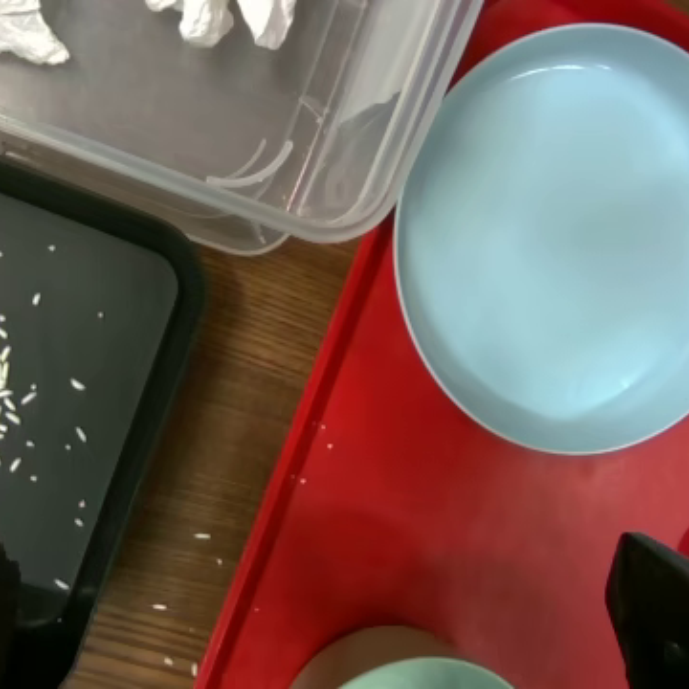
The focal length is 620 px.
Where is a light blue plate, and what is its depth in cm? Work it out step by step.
Position in the image: (586, 203)
Endpoints: (500, 436), (671, 45)
Apparent size = √((671 - 500)² + (436 - 45)²) = 427 px
Actual size ≈ 18.9 cm
Distance = focal length × actual size / apparent size = 620 × 18.9 / 427 = 27.4 cm
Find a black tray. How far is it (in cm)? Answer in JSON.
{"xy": [123, 270], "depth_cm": 24.9}
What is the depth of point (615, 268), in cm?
29.2
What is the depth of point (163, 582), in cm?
26.9
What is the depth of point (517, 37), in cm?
27.3
